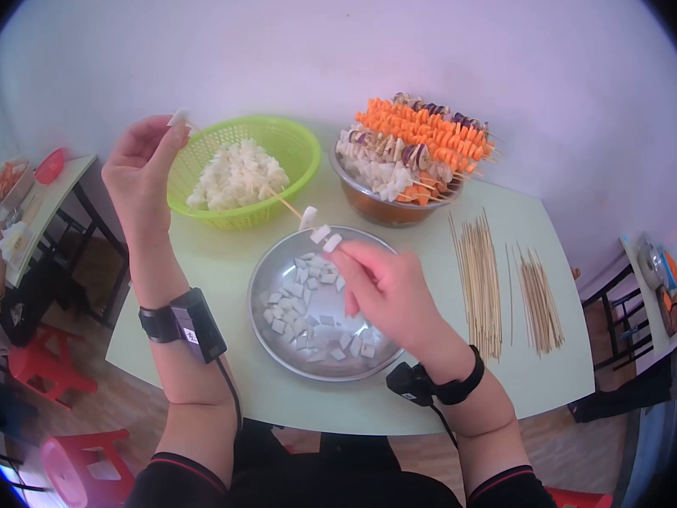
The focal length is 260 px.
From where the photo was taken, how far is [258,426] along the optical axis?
16.51 inches

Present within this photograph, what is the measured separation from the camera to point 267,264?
385 millimetres

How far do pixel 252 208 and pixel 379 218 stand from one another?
224 millimetres

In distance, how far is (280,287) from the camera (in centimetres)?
39.2

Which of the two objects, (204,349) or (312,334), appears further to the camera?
(312,334)

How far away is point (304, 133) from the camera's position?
1.629ft

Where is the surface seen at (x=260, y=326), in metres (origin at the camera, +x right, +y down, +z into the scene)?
(-0.106, 0.100, 0.337)

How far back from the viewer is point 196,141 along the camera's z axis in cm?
47.5

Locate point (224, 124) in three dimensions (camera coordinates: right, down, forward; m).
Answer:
(-0.248, -0.281, 0.476)

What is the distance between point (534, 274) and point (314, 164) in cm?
52.8

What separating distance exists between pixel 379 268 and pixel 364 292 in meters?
0.025

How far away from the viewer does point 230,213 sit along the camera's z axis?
358 millimetres

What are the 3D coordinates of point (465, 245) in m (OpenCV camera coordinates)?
(0.263, -0.017, 0.493)

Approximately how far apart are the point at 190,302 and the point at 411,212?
15.38 inches

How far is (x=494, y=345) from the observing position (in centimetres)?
37.0

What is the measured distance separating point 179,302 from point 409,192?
32.5cm

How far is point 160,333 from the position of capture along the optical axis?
0.199 meters

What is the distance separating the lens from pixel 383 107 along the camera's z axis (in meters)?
0.401

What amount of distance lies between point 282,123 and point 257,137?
7.8 cm
